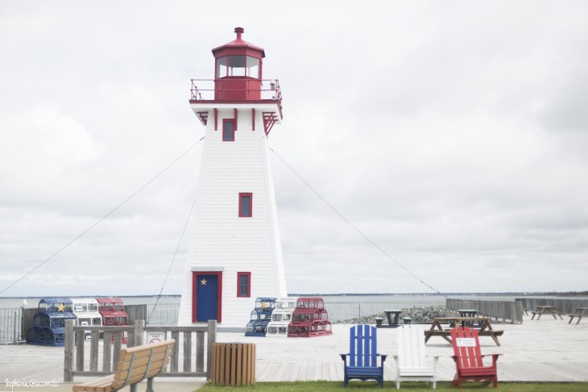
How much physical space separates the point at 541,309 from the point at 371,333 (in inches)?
1040

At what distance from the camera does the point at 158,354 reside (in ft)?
33.8

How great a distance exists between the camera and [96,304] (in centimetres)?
2302

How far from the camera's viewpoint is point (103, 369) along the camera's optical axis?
12734mm

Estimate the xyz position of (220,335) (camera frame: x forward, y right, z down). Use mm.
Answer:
(24844, -2686, 5093)

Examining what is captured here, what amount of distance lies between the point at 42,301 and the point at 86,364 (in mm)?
8523

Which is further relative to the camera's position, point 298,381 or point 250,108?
point 250,108

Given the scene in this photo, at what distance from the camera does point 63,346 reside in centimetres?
2141

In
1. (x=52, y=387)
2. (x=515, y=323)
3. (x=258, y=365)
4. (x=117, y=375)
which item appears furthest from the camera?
(x=515, y=323)

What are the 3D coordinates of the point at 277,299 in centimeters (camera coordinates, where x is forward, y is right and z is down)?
(2570, -62, 390)

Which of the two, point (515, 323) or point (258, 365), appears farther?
point (515, 323)

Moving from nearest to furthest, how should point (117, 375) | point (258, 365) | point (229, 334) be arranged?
point (117, 375)
point (258, 365)
point (229, 334)

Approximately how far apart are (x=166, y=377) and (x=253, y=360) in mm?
1827

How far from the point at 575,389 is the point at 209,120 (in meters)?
20.4

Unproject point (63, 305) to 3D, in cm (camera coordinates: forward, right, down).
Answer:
(2202, -745, 352)

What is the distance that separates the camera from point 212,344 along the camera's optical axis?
12.5 meters

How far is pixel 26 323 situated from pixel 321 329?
10385 millimetres

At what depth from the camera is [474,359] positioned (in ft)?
39.0

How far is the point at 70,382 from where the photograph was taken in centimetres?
1251

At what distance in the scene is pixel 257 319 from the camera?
992 inches

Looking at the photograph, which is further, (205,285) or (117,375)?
(205,285)

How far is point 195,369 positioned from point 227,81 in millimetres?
16781

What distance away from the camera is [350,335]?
12078 mm
